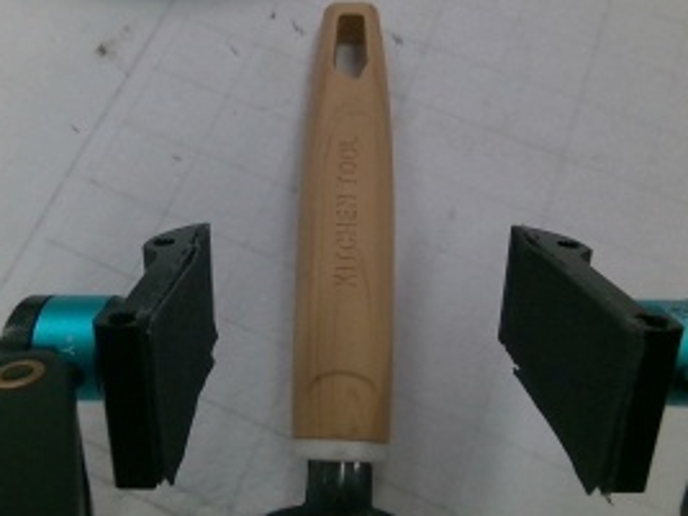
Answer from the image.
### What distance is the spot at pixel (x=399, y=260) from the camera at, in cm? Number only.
15.0

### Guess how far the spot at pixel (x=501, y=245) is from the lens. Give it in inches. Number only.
6.0

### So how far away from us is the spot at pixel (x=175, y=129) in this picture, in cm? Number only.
15.7

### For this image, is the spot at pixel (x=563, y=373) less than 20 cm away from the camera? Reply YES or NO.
YES

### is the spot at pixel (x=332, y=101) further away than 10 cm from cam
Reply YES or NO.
YES

